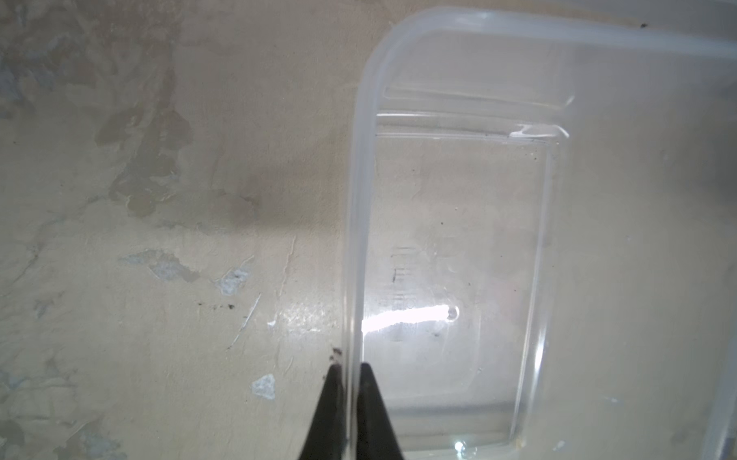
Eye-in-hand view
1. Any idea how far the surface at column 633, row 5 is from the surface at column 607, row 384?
228 millimeters
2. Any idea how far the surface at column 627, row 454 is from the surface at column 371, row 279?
245 millimeters
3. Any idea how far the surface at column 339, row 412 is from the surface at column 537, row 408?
200 millimeters
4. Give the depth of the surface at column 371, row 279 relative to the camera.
171 millimeters
